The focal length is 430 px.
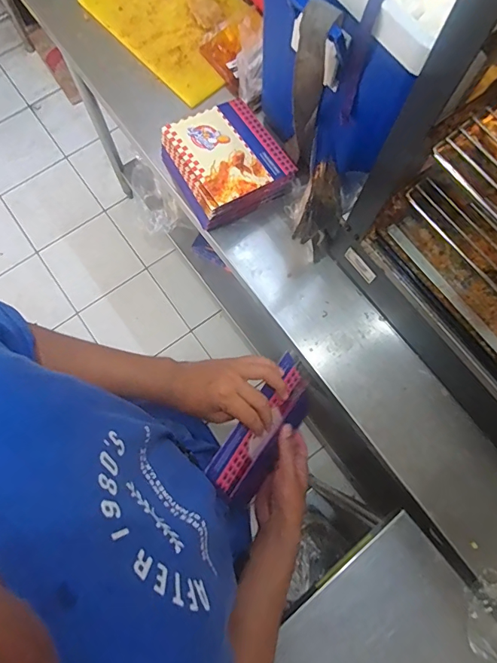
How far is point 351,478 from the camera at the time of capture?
54.10 inches

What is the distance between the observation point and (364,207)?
1.865ft

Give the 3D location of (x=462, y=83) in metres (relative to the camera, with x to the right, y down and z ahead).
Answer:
(0.209, -0.242, 0.417)

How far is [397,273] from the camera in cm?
60.7

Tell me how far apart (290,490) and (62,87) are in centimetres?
194.5

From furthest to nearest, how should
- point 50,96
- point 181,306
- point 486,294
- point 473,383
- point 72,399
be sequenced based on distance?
point 50,96
point 181,306
point 473,383
point 486,294
point 72,399

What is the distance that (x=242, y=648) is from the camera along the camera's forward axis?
447 mm

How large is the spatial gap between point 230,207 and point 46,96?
5.058ft

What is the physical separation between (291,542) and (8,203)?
171.9 centimetres

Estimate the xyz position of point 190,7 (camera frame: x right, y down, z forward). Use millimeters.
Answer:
(-115, -647, 855)

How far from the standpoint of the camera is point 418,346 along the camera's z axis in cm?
71.5

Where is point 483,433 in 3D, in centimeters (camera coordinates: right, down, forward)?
(38.8, 16.9, 70.9)

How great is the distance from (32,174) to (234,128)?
1.32 m

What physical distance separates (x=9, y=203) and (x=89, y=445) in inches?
68.45

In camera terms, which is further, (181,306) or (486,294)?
(181,306)

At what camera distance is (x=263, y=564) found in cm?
49.2

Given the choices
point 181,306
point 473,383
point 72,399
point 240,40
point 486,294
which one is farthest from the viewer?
point 181,306

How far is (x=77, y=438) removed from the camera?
0.27m

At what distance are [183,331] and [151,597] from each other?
52.72 inches

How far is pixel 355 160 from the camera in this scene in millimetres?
637

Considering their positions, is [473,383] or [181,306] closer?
[473,383]

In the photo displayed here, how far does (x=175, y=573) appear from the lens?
0.27m

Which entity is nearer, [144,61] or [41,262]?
[144,61]
